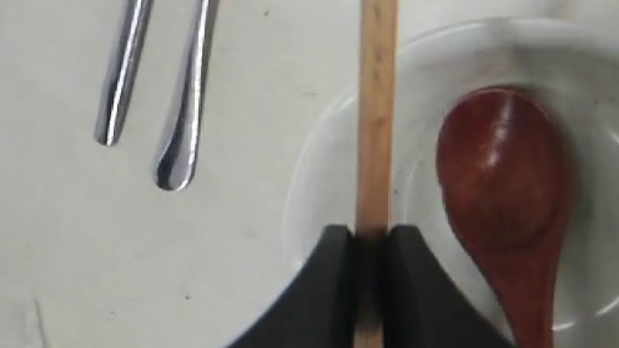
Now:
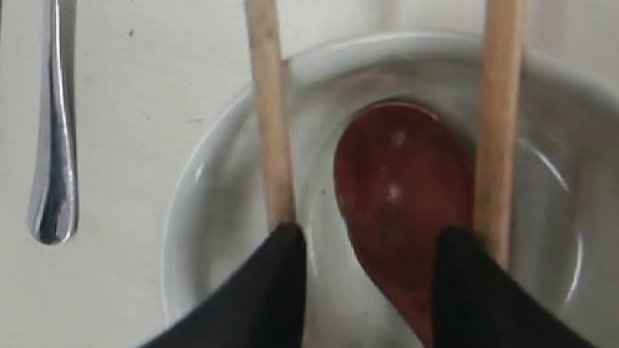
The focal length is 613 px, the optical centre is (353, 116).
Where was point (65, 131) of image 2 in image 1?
[196, 93]
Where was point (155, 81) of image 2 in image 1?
[281, 57]
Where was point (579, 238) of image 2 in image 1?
out of view
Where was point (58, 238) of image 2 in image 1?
[173, 186]
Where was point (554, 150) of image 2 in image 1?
out of view
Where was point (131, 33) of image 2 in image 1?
[266, 13]
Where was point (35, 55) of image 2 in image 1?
[181, 25]
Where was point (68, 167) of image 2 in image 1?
[193, 124]
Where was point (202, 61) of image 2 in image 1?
[325, 43]
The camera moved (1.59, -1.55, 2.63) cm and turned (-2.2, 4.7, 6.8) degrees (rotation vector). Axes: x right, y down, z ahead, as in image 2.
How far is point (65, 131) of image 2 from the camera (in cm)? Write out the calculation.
In image 1: (196, 93)
Lens distortion: small
Without the rotation = (196, 93) rotated by (2.2, -4.7, -6.8) degrees = (138, 91)
Disparity in x = 138 - 65 = 73 px
Pixels from centre = 138 - 353 = -215 px
Depth = (focal length · move right - pixels from centre · move ahead) / disparity = (613 · 1.59 - (-215) · 2.63) / 73 = (974.67 - (-565.45)) / 73 = 1540.12 / 73 = 21.1 cm
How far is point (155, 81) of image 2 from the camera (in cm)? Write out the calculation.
In image 1: (281, 57)
Lens distortion: small
Without the rotation = (281, 57) rotated by (2.2, -4.7, -6.8) degrees = (221, 44)
Disparity in x = 221 - 155 = 66 px
Pixels from centre = 221 - 353 = -132 px
Depth = (focal length · move right - pixels from centre · move ahead) / disparity = (613 · 1.59 - (-132) · 2.63) / 66 = (974.67 - (-347.16)) / 66 = 1321.83 / 66 = 20.0 cm
